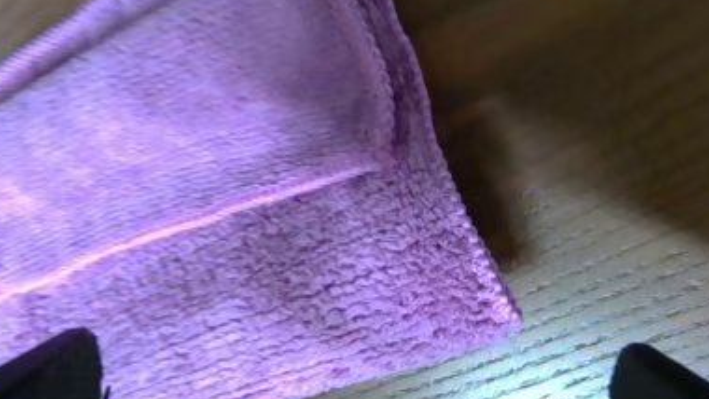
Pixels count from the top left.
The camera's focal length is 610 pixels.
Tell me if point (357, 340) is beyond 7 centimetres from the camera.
yep
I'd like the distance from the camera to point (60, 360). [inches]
Close to 3.5 inches.
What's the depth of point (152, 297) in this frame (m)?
0.176 metres.
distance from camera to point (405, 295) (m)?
Its depth is about 0.145 metres.
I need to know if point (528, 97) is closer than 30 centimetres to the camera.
yep
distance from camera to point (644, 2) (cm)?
The camera is 12.2 centimetres from point (644, 2).
